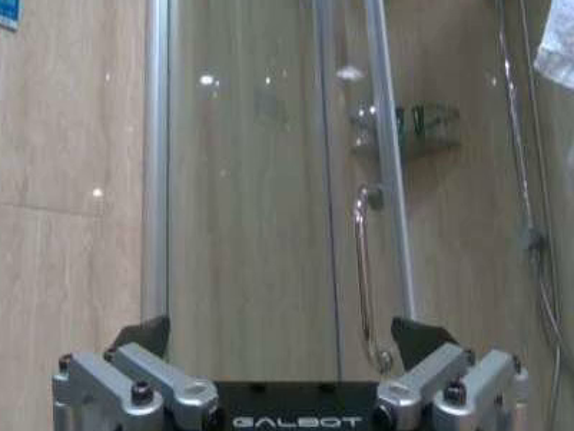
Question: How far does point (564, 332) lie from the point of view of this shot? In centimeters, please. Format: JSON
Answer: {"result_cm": 105.7}

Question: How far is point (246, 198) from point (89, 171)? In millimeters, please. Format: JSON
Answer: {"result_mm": 281}

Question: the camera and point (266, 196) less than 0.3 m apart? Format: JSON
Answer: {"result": false}

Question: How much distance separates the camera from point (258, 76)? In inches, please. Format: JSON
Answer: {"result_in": 28.2}

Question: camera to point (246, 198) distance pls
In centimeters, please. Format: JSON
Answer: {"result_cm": 69.9}

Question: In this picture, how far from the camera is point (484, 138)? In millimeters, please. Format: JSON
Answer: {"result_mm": 1215}

